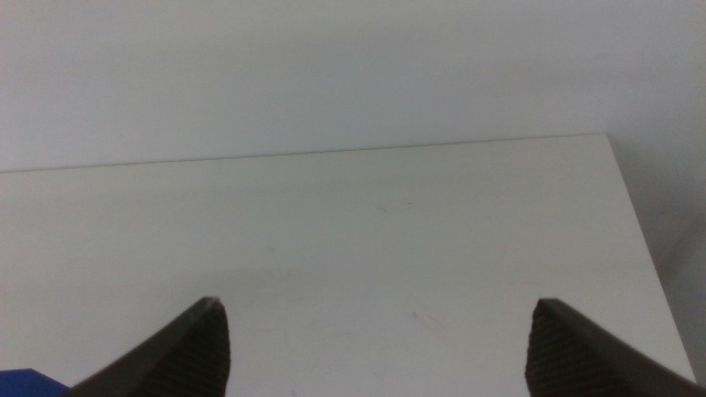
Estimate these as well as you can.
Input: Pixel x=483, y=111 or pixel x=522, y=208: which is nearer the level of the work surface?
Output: Of pixel x=483, y=111 and pixel x=522, y=208, pixel x=522, y=208 is lower.
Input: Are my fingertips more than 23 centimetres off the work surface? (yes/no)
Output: Yes
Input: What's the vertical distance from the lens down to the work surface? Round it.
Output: The lens's height over the work surface is 45 centimetres.
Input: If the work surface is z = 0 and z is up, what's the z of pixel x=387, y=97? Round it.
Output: Pixel x=387, y=97 is 7 centimetres above the work surface.
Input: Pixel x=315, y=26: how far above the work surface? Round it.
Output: Relative to the work surface, the height of pixel x=315, y=26 is 17 centimetres.
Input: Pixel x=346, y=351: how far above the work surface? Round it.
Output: Measured up from the work surface, pixel x=346, y=351 is at 0 centimetres.
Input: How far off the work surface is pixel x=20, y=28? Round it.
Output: Pixel x=20, y=28 is 20 centimetres above the work surface.
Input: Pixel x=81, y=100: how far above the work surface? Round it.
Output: Pixel x=81, y=100 is 10 centimetres above the work surface.
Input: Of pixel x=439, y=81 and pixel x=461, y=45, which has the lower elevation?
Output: Of pixel x=439, y=81 and pixel x=461, y=45, pixel x=439, y=81 is lower.
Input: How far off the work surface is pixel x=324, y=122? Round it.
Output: Relative to the work surface, the height of pixel x=324, y=122 is 4 centimetres.
